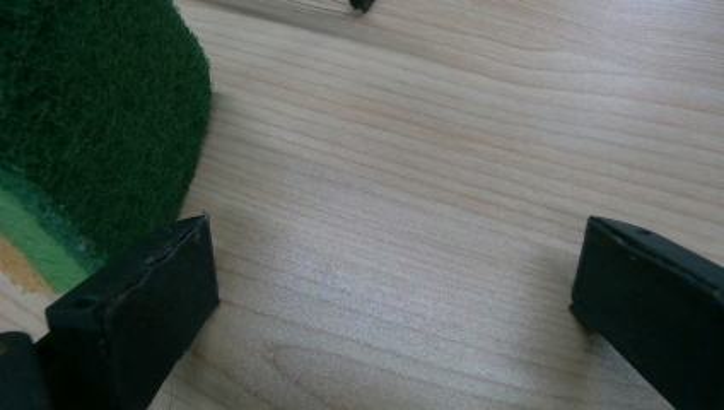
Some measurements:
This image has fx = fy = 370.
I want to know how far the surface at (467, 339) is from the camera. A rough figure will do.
~90 millimeters
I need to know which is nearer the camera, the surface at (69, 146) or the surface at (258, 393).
the surface at (69, 146)
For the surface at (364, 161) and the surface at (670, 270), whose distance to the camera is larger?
the surface at (364, 161)
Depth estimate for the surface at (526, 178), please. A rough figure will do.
~111 millimeters
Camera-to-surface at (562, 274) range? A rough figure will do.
~98 millimeters
